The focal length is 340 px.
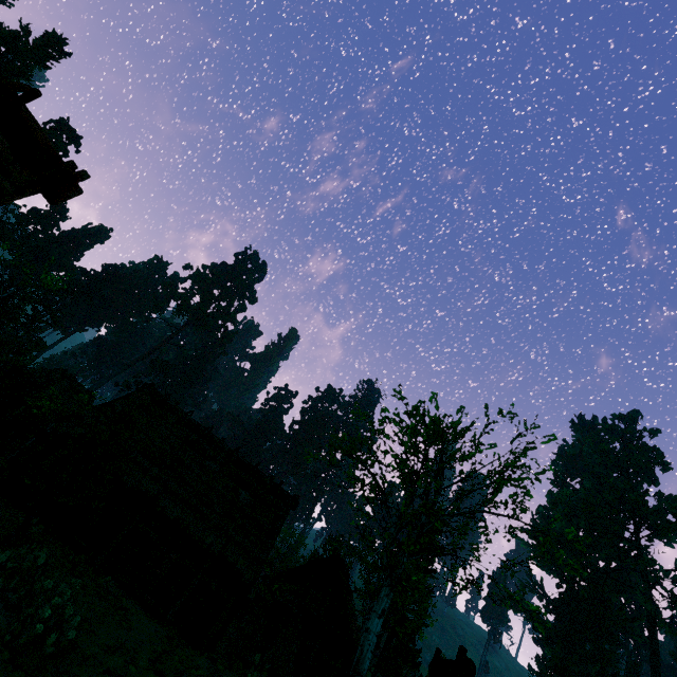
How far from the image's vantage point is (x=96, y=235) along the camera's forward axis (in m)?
72.4

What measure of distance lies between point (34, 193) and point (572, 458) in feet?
327

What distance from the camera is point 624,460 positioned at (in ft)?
210

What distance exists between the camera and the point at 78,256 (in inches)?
2847

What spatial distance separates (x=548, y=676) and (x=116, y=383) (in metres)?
72.3

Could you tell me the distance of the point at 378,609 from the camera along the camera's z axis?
607 inches

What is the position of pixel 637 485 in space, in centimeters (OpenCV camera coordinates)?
(6075, 2978, 6881)

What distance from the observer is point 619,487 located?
204 feet

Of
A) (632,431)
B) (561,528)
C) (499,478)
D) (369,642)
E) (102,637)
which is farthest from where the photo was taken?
(632,431)

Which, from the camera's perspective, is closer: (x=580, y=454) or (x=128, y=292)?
(x=128, y=292)

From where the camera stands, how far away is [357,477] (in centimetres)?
1823

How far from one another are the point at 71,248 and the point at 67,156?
18290mm

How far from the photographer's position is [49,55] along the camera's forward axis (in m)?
48.0

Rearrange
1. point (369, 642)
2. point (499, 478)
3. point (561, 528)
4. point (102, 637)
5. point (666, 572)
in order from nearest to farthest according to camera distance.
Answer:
1. point (102, 637)
2. point (369, 642)
3. point (499, 478)
4. point (666, 572)
5. point (561, 528)

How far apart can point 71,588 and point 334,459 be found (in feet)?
41.1

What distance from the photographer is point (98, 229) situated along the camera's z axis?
71.8m

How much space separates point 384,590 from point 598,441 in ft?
270

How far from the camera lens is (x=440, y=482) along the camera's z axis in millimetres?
15055

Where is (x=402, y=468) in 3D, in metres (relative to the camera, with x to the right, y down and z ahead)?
(3.20, 6.48, 16.94)

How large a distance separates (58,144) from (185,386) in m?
47.2

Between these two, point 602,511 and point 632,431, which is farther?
point 632,431

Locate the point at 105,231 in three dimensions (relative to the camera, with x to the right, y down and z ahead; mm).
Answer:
(-50560, -23274, 73375)

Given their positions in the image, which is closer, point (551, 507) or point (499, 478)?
point (499, 478)
